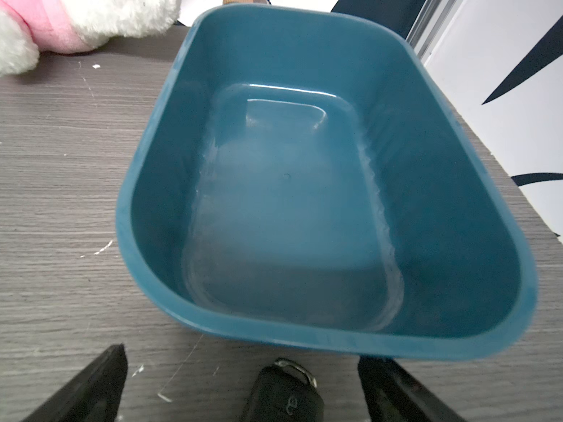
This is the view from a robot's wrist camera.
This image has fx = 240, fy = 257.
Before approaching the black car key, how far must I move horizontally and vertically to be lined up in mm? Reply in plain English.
For the TCP to aim directly at the black car key, the required in-plane correction is 16 mm right and 33 mm down.
